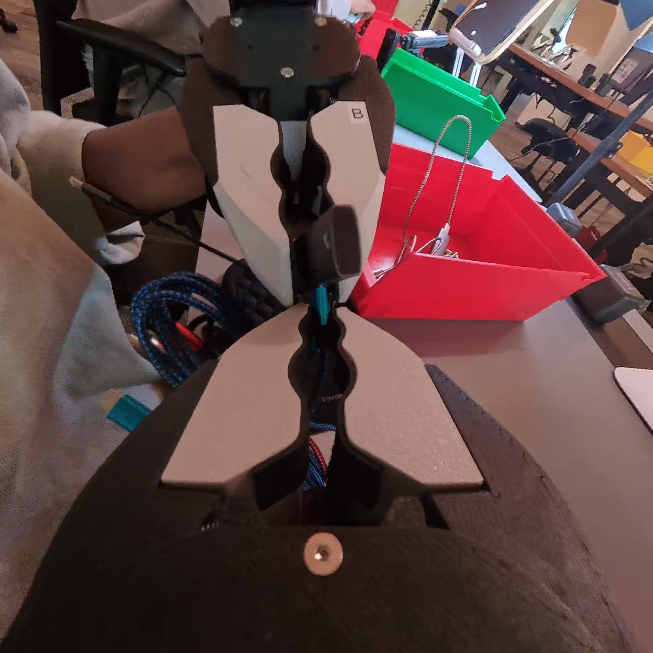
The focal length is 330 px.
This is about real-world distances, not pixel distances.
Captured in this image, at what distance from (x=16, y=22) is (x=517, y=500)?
3.363 meters

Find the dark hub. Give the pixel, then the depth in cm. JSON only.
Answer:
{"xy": [336, 241], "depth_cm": 10.2}

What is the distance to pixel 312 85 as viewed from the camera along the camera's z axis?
14.6 centimetres

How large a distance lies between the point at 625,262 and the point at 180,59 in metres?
2.635

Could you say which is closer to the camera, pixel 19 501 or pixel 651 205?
pixel 19 501

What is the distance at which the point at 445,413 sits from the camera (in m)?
0.080

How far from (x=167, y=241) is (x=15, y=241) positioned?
254mm

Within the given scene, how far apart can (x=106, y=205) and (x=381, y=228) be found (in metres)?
0.347

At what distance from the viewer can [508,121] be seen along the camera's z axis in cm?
466.3

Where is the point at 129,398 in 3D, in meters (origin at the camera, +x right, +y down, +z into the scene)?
(-0.107, 0.039, 0.175)

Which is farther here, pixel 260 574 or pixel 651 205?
pixel 651 205

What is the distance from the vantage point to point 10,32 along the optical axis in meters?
1.903

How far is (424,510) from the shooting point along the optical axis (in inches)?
2.42

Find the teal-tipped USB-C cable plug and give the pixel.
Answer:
(320, 303)

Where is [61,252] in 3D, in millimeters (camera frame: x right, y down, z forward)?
(-147, -41, 179)

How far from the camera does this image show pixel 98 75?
0.720 meters

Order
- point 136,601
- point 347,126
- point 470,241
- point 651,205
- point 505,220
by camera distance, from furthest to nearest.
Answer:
1. point 651,205
2. point 470,241
3. point 505,220
4. point 347,126
5. point 136,601

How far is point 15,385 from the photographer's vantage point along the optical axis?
0.139 meters

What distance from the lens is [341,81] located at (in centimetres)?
14.9
